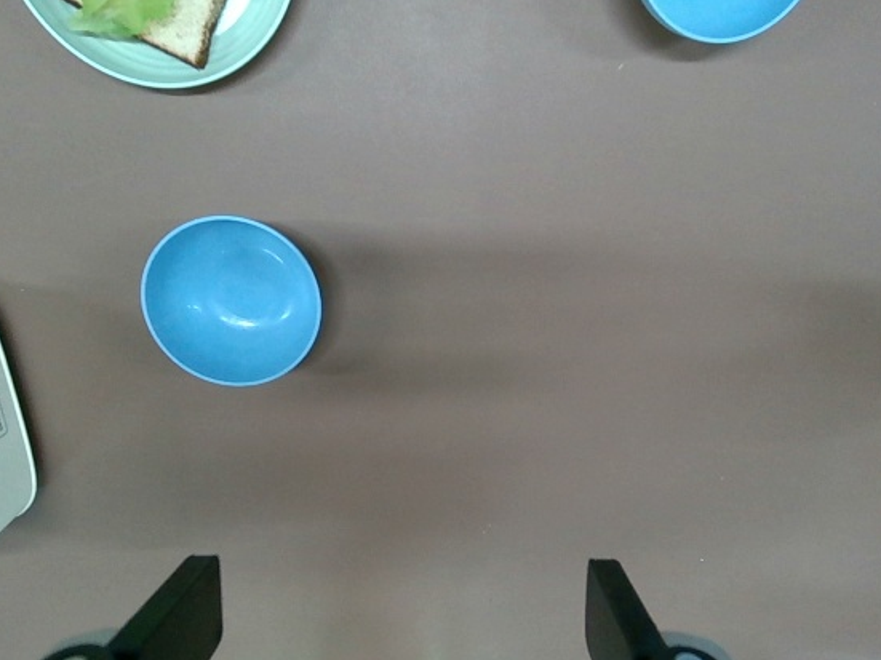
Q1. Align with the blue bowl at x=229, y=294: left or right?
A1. left

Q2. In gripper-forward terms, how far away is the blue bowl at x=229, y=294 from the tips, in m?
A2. 0.357

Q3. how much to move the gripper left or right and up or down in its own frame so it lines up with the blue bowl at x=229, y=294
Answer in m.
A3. left by 0.171, up by 0.067

